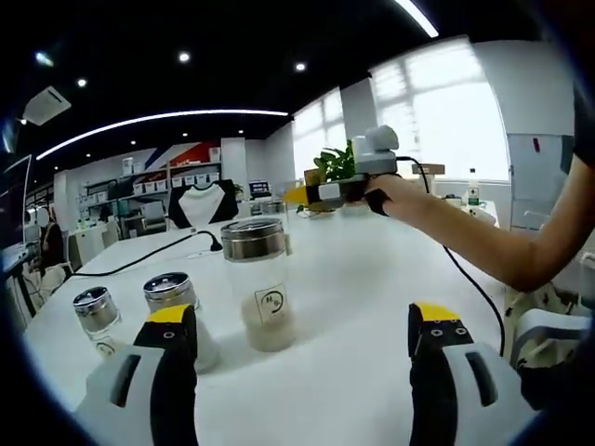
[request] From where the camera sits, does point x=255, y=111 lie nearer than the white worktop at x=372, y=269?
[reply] no
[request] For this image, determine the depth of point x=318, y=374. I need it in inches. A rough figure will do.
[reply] 5 inches
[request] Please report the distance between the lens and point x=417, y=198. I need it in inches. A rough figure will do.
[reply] 9 inches
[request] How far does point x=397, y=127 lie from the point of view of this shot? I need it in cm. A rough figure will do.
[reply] 213 centimeters
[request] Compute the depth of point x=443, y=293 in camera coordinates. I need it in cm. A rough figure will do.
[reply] 21 centimeters
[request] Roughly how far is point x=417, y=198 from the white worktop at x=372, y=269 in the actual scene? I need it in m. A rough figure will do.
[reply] 0.16 meters
